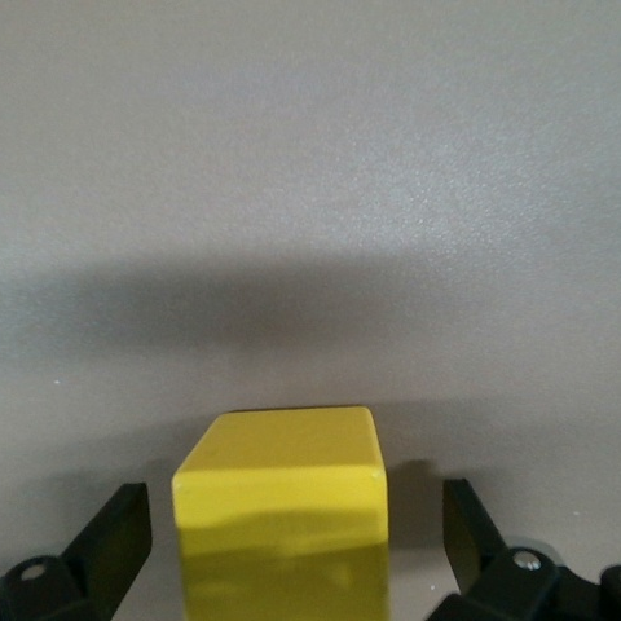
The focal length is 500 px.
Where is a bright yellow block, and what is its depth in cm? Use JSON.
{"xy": [280, 492], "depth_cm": 11.9}
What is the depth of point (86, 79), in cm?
15.3
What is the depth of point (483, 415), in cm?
16.2
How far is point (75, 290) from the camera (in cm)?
16.0
